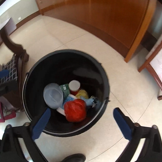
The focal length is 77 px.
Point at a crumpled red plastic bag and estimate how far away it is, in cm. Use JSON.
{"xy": [75, 110], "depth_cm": 21.8}
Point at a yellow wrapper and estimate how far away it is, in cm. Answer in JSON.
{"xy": [82, 94], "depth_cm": 33.9}
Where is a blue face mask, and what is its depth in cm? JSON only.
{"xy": [92, 101], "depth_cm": 26.3}
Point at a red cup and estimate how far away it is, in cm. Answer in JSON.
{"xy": [74, 87], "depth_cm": 34.1}
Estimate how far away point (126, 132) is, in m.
0.063
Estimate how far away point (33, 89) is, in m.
0.220
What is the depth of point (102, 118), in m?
0.364
